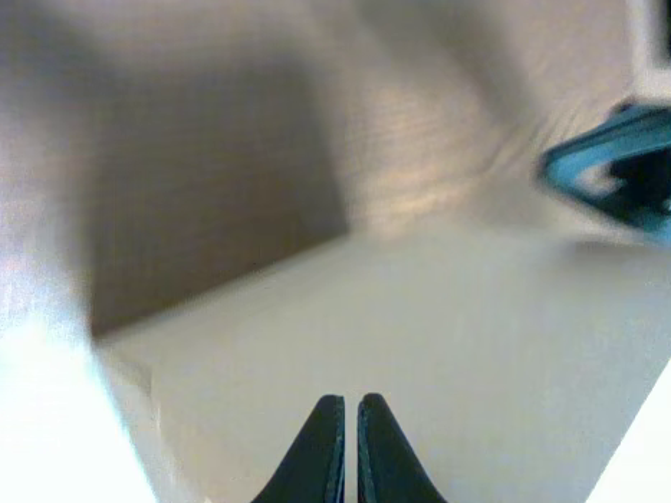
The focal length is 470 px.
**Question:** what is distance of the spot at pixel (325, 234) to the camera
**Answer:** Close to 0.345 m.

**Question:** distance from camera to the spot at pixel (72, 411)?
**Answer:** Close to 0.240 m.

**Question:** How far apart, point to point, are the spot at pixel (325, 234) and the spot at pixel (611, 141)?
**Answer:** Somewhere around 0.196 m.

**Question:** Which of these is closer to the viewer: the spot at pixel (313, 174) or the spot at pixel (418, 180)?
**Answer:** The spot at pixel (313, 174), by the look of it.

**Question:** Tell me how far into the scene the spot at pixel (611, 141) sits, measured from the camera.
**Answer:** That's 0.205 m.

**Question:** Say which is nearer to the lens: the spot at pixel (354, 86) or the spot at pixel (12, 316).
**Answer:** the spot at pixel (12, 316)

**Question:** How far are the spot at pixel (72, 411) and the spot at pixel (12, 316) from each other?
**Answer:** They're about 0.057 m apart.

